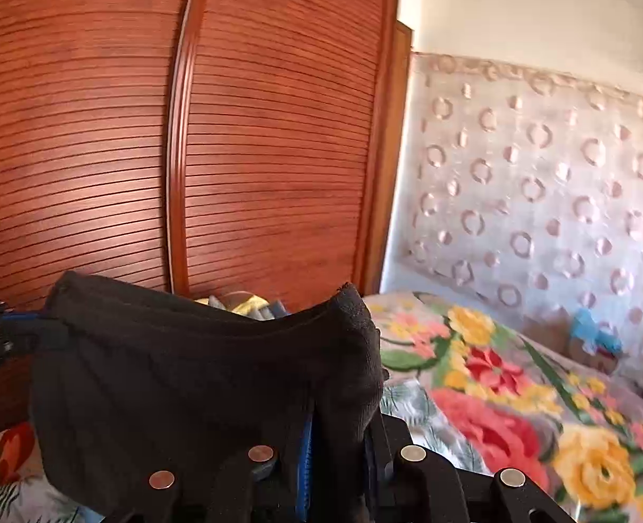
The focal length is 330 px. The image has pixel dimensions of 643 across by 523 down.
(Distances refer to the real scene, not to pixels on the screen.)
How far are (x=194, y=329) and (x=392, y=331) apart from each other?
33.85 inches

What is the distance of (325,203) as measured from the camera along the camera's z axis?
104.6 cm

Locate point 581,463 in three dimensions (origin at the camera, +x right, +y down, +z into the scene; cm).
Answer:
(63.5, 45.8, 50.5)

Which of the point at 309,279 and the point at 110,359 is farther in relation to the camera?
the point at 309,279

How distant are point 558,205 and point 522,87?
69.4 cm

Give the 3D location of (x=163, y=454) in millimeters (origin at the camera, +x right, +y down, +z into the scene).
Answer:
(-81, 92, 131)

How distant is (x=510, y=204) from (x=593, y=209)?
48.0cm

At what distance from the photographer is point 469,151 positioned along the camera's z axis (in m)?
1.73

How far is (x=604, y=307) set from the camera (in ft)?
4.06

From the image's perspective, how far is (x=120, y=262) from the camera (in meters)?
0.68

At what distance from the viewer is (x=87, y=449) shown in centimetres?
11.7

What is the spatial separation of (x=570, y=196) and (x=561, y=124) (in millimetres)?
392

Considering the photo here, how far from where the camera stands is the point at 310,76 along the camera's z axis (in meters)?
0.86

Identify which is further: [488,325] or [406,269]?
[406,269]

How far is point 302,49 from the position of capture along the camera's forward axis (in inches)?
31.87

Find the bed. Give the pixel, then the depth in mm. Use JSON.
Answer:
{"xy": [523, 424], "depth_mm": 655}

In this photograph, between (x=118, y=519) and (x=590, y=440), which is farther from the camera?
(x=590, y=440)

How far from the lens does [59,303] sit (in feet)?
0.51
